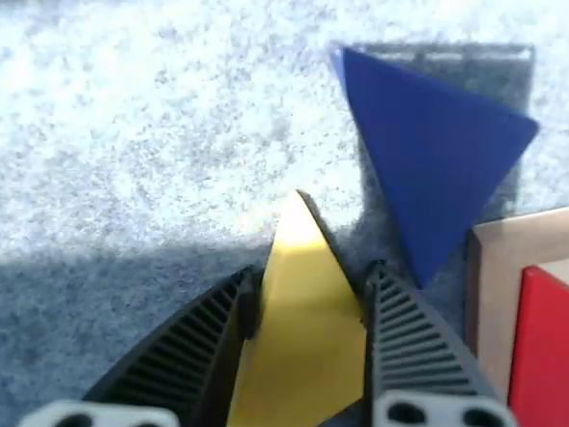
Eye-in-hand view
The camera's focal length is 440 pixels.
**How much greater is the camera distance to pixel (307, 218) than to pixel (428, 422), in centimeters?**
By about 3.4 centimetres.

**Determine the distance from pixel (62, 391) to pixel (307, 218). Measure in centimeters.**
Around 9.9 centimetres.

**How long would a straight line from pixel (143, 246) to pixel (334, 312) be, in centimeters?**
Around 5.3 centimetres.

**How far does pixel (62, 391) lie from the point of view of this shot, in centimeters?**
Roughly 13.7 centimetres from the viewpoint.

**How far off is pixel (334, 312) from whoever took this picture, in centimeters?**
Roughly 11.8 centimetres from the viewpoint.

**If I'm looking through this camera, how far away is pixel (281, 197), in centimeters?**
Roughly 10.3 centimetres from the viewpoint.

**how far away is pixel (147, 225) from the camera in this shot
Measure in centimeters.**
It's roughly 10.6 centimetres from the lens.

